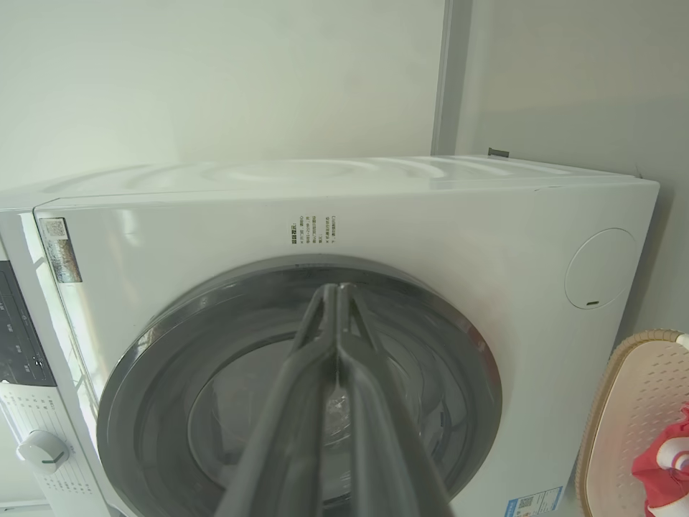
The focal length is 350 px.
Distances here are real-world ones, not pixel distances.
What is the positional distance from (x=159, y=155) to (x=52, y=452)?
74.3cm

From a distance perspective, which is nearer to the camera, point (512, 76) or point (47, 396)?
point (47, 396)

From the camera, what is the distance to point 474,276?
44.1 cm

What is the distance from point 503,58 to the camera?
2.769 feet

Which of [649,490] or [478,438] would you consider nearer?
[649,490]

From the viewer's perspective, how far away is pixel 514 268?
44.9 centimetres

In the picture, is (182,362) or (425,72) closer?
(182,362)

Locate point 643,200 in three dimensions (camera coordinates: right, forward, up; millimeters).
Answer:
(397, 457, 77)

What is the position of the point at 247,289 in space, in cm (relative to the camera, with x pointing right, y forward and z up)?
(-10.2, 37.5, -3.3)

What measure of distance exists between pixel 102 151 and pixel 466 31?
1.019m

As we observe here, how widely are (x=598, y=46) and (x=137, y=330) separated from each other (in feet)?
2.603

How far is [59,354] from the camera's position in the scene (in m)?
0.406

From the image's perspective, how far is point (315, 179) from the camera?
48.3 cm

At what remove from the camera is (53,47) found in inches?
33.10

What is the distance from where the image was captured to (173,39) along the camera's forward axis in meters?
0.873

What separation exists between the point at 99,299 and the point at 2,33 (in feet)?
2.870

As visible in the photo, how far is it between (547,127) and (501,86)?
0.220 m

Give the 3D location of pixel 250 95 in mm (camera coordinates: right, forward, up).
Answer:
(-240, 941, 418)

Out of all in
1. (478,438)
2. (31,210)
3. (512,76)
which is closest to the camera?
(31,210)

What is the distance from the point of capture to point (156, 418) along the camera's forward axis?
1.356ft

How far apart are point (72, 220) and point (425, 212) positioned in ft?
1.200

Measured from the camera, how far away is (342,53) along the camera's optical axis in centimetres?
93.9

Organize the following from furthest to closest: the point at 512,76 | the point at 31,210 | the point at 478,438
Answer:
the point at 512,76 > the point at 478,438 > the point at 31,210
